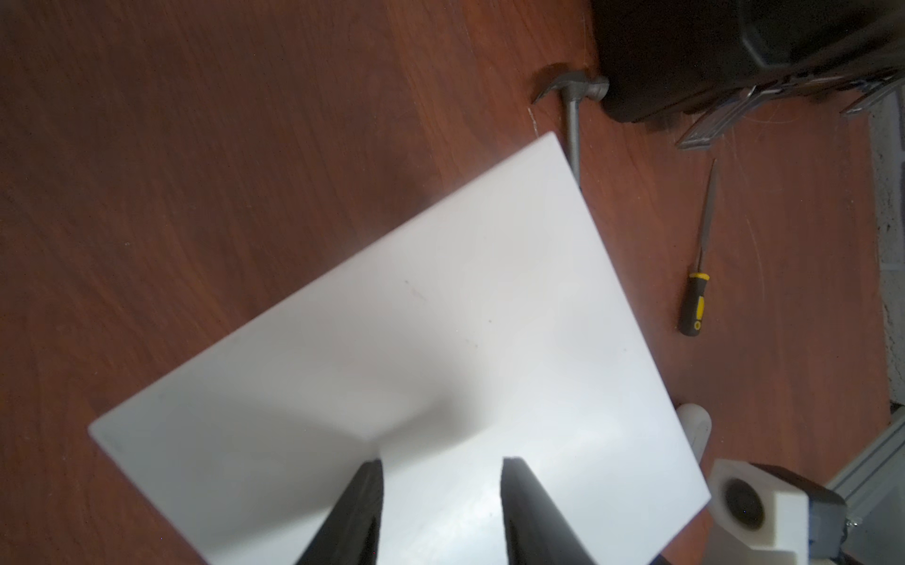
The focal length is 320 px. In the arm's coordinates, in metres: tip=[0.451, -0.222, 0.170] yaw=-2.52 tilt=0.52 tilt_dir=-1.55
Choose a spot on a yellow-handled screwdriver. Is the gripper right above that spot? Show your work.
Yellow-handled screwdriver: pixel (695, 298)
Where the gripper would land: (439, 451)
Offset right in the picture ≈ 0.317 m
Offset up in the picture ≈ 0.025 m
Picture right, in the arm's axes = (cos(yaw), sin(yaw)) = (cos(-2.52), sin(-2.52)) = (-0.813, -0.582)
Picture up, in the arm's axes = (-sin(yaw), cos(yaw)) = (0.582, -0.813)
Move = offset right * picture right + offset up * picture up = 0.317 * (-0.813, -0.582) + 0.025 * (0.582, -0.813) = (-0.243, -0.205) m
New position = tip + move = (0.451, -0.222) + (-0.243, -0.205) = (0.208, -0.427) m
Length of the move = sqrt((-0.243)^2 + (-0.205)^2) = 0.318 m
Lined up (within 0.02 m)? 0.318 >= 0.02, so no
